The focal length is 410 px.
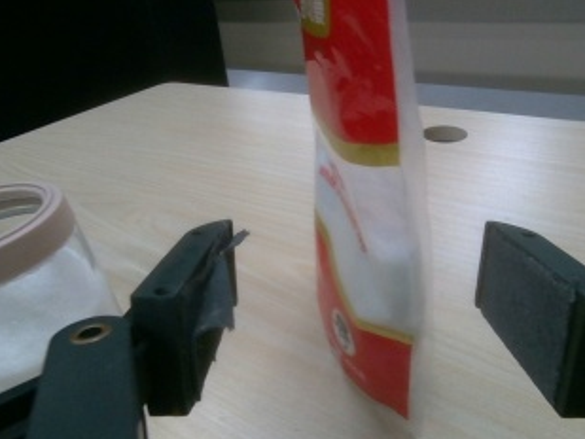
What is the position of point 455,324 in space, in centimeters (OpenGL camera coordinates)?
(9.2, -5.9, -22.6)

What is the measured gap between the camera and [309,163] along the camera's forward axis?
420mm

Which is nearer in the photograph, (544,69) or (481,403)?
(481,403)

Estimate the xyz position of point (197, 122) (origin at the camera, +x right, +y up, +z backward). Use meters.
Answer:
(-0.128, 0.133, -0.569)

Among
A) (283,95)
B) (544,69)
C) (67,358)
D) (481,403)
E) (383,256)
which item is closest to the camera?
(67,358)

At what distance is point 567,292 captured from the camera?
0.067 metres

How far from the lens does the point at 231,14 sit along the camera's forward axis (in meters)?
2.082

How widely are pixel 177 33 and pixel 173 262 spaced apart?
1444mm

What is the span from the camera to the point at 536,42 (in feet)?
4.637

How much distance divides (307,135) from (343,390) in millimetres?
335

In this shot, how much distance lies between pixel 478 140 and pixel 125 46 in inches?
43.87

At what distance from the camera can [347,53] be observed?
0.343 feet

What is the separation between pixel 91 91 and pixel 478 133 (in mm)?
1064

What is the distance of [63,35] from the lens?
3.448 ft

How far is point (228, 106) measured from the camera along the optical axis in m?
0.610

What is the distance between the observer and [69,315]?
8.58 inches

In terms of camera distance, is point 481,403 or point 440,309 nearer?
point 481,403

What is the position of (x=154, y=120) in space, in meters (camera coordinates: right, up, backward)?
(-0.197, 0.142, -0.602)

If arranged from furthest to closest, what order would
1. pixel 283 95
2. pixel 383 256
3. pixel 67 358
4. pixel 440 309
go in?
1. pixel 283 95
2. pixel 440 309
3. pixel 383 256
4. pixel 67 358

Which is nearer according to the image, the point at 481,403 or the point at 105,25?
the point at 481,403

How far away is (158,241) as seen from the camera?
0.341m

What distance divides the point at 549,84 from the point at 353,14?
171.5cm

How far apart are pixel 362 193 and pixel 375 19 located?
0.171 feet
